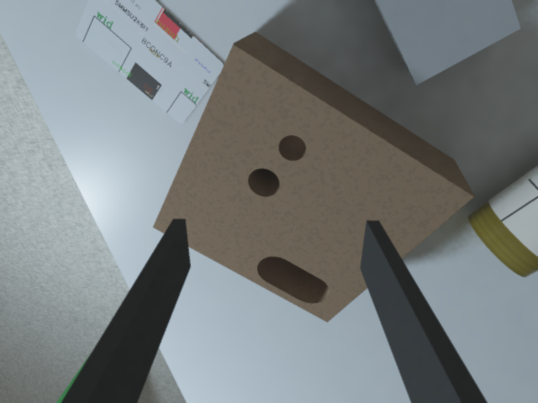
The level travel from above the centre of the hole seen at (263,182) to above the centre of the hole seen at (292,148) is 2.8 centimetres.
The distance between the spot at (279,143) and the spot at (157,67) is 10.1 centimetres.
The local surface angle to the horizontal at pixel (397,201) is 0 deg.
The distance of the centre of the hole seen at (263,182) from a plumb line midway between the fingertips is 2.8 centimetres.
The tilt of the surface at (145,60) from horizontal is 0 deg.
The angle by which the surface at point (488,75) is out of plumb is 90 deg.
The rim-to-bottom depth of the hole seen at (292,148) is 0.7 centimetres.
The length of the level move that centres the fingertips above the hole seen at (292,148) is 0.7 centimetres.
